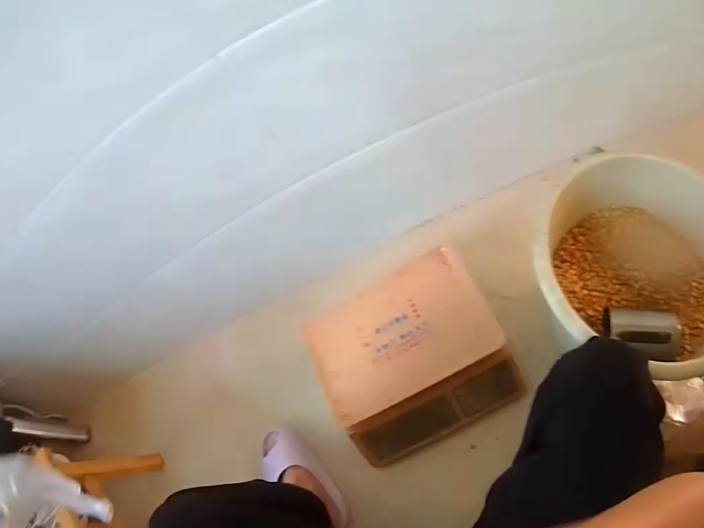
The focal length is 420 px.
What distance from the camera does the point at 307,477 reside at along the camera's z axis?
2.363 feet

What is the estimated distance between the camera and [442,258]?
2.488ft

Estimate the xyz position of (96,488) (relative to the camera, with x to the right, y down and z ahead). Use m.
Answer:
(-0.596, 0.478, 0.720)

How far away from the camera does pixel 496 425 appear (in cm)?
69.8

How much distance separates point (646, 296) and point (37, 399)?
161.7 cm

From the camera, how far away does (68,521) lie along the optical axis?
0.512m

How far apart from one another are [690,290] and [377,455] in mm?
635

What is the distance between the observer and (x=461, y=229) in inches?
37.63

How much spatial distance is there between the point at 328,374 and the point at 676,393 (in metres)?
0.664

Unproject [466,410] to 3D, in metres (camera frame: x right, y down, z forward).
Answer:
(0.205, 0.260, 0.698)

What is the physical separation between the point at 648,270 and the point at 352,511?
2.359 ft

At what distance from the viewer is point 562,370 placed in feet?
1.181

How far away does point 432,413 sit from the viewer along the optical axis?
0.703 meters

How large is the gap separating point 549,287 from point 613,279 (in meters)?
0.216

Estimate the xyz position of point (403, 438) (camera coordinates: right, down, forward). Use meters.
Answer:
(0.092, 0.317, 0.713)

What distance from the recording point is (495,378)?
0.687m

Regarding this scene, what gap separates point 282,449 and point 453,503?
14.37 inches

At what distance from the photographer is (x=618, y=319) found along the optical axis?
49.2 centimetres
